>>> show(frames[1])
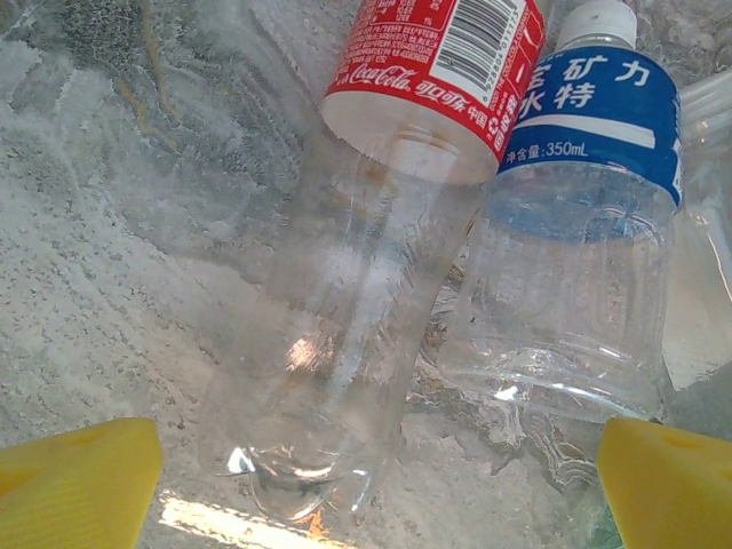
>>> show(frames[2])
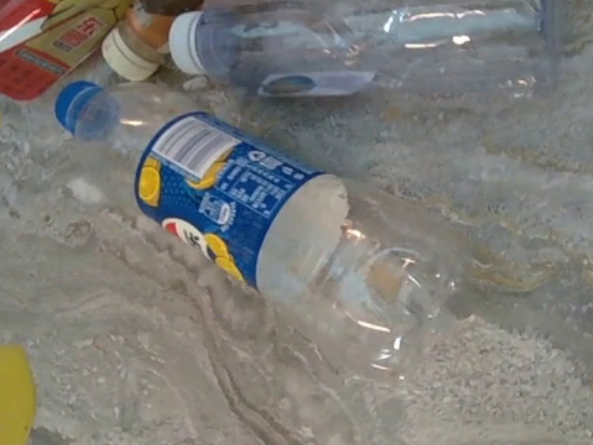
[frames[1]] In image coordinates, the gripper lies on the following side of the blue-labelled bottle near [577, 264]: left.
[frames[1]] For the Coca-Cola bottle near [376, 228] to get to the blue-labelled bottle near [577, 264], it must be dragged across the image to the right.
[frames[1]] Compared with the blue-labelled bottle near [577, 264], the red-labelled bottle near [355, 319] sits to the left in the photo.
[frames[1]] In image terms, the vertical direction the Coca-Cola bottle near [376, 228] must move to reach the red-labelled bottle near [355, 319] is down.
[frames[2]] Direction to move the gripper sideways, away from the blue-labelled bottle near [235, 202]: right.
